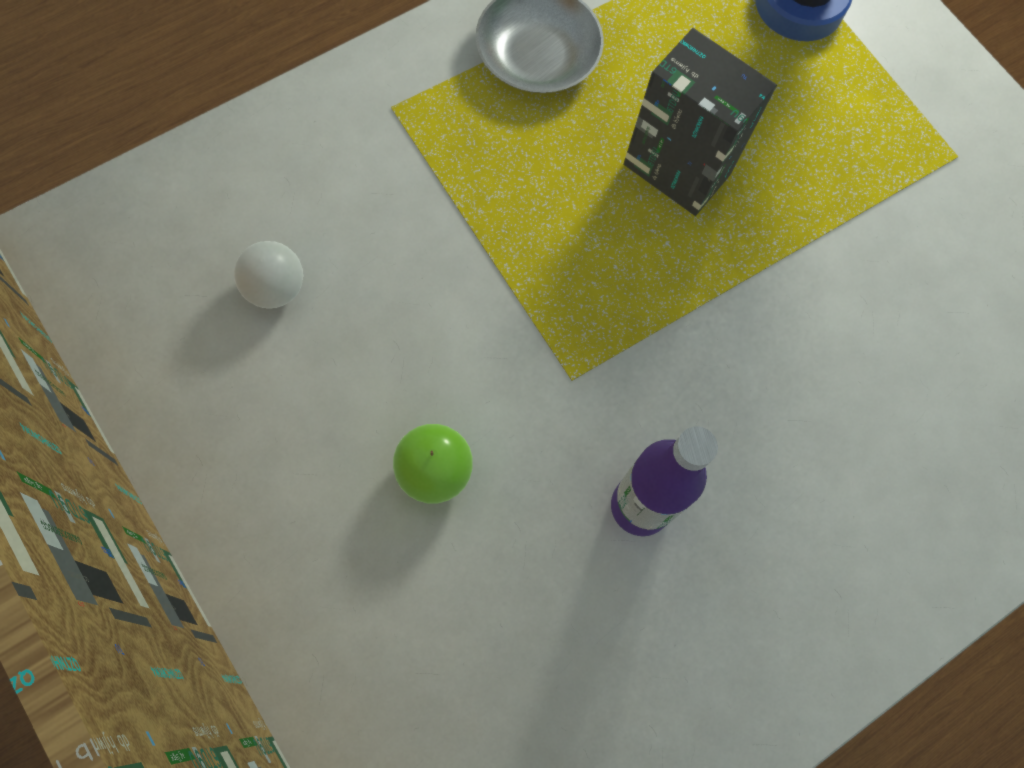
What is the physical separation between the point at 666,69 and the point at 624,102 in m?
0.18

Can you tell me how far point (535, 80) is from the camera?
3.508ft

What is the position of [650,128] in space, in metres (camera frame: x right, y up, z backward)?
(0.140, 0.258, -0.961)

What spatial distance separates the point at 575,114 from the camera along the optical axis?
3.487 feet

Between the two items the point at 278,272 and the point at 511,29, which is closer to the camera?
the point at 278,272

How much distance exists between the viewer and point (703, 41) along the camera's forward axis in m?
0.91

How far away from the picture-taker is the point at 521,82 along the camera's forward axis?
1062 millimetres

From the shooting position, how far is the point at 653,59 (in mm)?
1092

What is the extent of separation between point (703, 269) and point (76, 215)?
2.164 feet

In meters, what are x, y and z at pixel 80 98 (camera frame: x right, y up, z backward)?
(-0.925, 0.612, -2.042)

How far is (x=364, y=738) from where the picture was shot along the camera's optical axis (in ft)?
2.79

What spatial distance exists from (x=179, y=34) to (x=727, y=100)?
1620mm

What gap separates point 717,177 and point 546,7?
0.996 feet

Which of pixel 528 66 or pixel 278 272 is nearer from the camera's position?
pixel 278 272

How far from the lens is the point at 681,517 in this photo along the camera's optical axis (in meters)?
0.93

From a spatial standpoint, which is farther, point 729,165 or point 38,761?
point 38,761

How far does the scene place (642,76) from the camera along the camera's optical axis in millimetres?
1084

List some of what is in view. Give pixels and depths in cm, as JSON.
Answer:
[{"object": "ball", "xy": [268, 274], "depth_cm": 91.6}, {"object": "bowl", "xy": [539, 42], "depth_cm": 108.6}]
